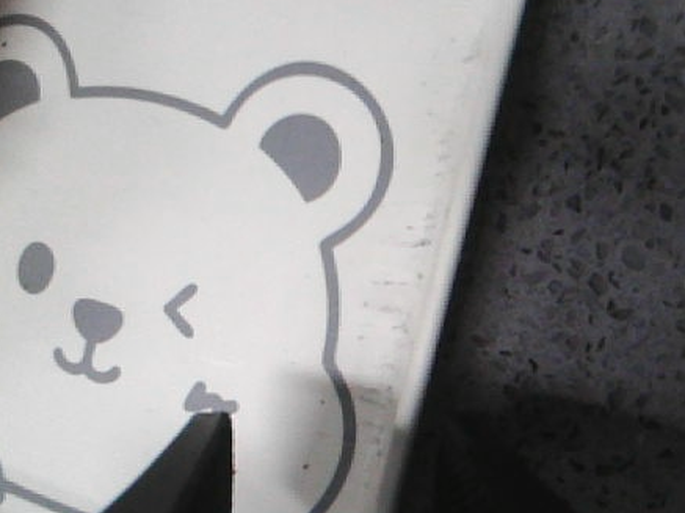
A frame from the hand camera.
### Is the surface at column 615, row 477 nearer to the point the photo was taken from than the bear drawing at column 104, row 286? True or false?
True.

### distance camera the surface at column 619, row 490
Around 11.8 cm.

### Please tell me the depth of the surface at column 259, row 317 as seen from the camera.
Around 13.4 cm.

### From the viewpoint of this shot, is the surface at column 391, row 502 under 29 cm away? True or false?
True.

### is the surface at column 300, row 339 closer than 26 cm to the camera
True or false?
True.

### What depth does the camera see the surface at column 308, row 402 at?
Around 13.0 cm.

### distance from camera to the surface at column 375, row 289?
Around 12.8 cm.

